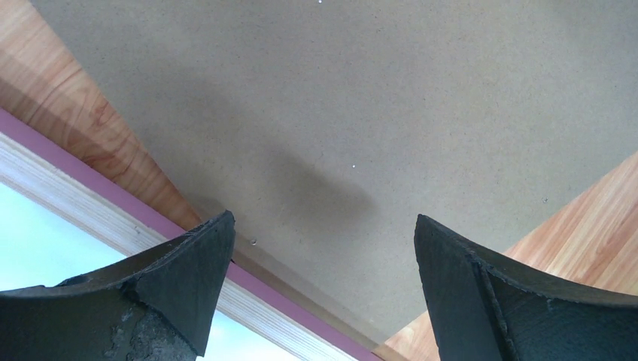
### In the left-right direction, how far is the pane near (50, 252) from the fingers? Report lengths in millimeters.
left 121

